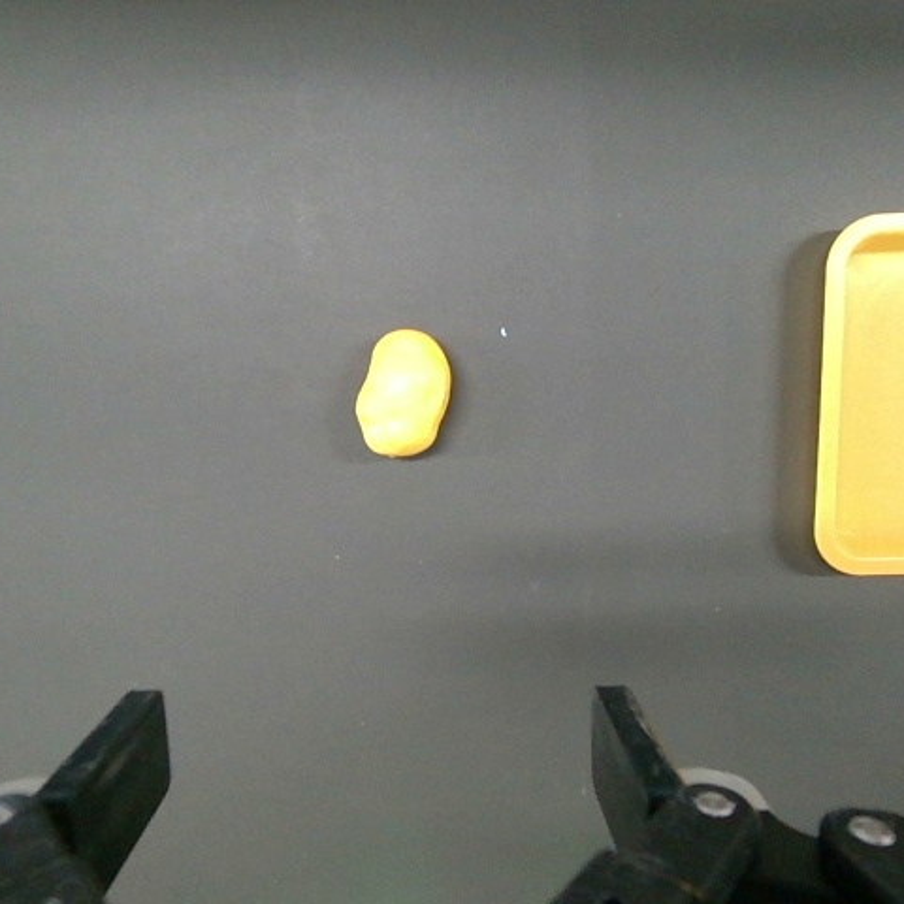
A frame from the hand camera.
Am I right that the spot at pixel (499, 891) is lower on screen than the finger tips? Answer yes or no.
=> yes
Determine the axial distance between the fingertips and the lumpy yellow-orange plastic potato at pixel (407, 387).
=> about 36.6 cm
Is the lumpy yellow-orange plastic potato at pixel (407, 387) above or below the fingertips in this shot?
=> above
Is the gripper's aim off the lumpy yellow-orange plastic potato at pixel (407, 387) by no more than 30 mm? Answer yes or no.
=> no
